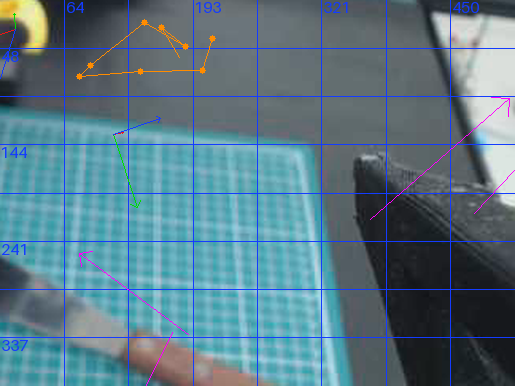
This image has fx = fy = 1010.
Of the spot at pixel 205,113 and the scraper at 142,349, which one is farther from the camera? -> the spot at pixel 205,113
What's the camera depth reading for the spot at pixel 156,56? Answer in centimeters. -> approx. 81.6 cm
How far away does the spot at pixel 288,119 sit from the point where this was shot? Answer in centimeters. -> approx. 79.8 cm
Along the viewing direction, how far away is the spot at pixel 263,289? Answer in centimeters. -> approx. 61.4 cm
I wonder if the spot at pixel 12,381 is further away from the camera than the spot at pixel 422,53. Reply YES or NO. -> NO
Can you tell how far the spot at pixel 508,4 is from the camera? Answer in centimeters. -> approx. 108.5 cm
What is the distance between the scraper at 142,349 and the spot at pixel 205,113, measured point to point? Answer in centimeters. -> approx. 27.1 cm
